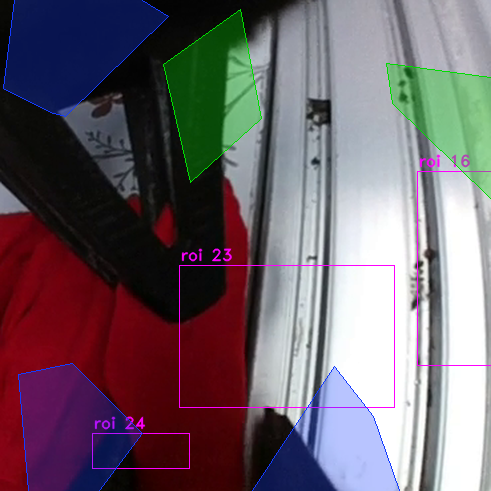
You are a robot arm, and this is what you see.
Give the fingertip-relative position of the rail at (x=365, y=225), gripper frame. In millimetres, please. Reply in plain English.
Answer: The move that takes the tool tip to the rail at (x=365, y=225), in its own frame, is 43 mm to the right, 32 mm up and 40 mm forward.
